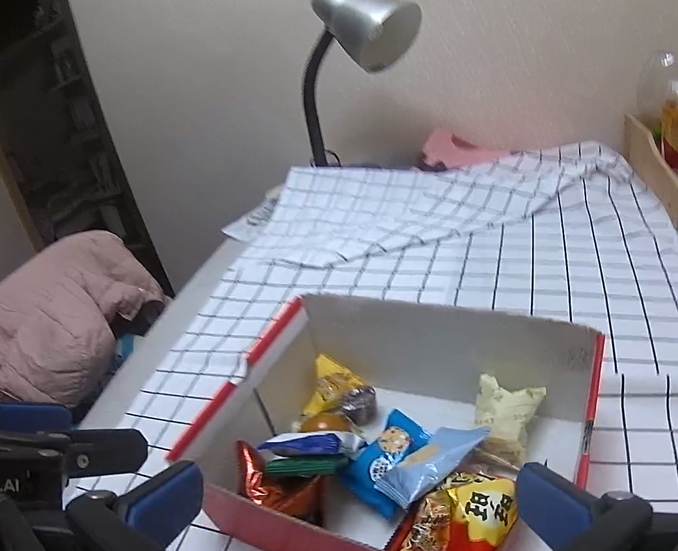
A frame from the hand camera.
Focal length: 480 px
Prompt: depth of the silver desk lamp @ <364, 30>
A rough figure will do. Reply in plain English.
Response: The range from the camera to the silver desk lamp @ <364, 30> is 27 in.

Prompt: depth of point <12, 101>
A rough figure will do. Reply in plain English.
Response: The range from the camera to point <12, 101> is 108 in.

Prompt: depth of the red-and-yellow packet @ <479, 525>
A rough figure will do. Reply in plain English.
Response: The range from the camera to the red-and-yellow packet @ <479, 525> is 11 in.

